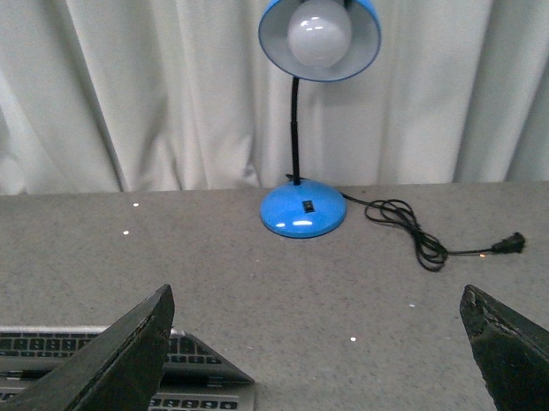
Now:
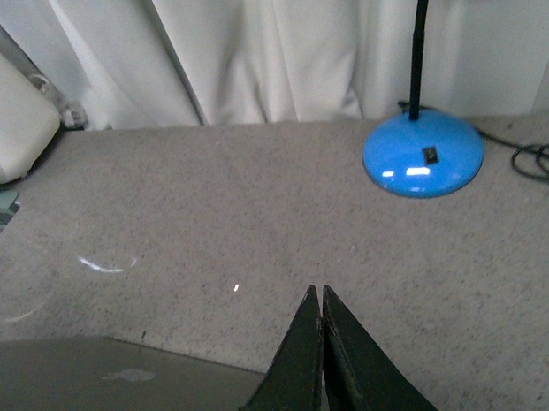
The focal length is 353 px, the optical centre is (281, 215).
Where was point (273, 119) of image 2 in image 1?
[187, 187]
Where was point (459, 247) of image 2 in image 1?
[331, 269]
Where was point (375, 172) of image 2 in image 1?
[270, 224]
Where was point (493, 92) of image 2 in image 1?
[350, 168]
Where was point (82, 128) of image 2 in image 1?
out of view
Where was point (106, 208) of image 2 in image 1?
[14, 259]
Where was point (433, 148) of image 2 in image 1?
[310, 201]
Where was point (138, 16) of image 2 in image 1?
[77, 96]
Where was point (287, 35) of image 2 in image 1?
[201, 119]
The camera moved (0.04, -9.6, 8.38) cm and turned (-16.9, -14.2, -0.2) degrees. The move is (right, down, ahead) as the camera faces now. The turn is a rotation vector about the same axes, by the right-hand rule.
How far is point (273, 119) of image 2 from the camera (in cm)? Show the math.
In image 1: (187, 187)
Lens distortion: small
With the camera's turn undone = (187, 187) rotated by (16.9, 14.2, 0.2) degrees = (274, 79)
Parallax in y = 79 − 119 = -40 px
Pixels from centre = 79 − 215 = -136 px
Depth = (focal length × move down − pixels from centre × move ahead) / parallax = (353 × (-9.6) − (-136) × 8.38) / (-40) = (-3388.8 − (-1139.68)) / (-40) = -2249.12 / (-40) = 56.2 cm
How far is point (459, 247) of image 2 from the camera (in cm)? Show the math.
In image 1: (331, 269)
Lens distortion: small
With the camera's turn undone = (331, 269) rotated by (16.9, 14.2, 0.2) degrees = (426, 164)
Parallax in y = 164 − 247 = -83 px
Pixels from centre = 164 − 215 = -51 px
Depth = (focal length × move down − pixels from centre × move ahead) / parallax = (353 × (-9.6) − (-51) × 8.38) / (-83) = (-3388.8 − (-427.38)) / (-83) = -2961.42 / (-83) = 35.7 cm
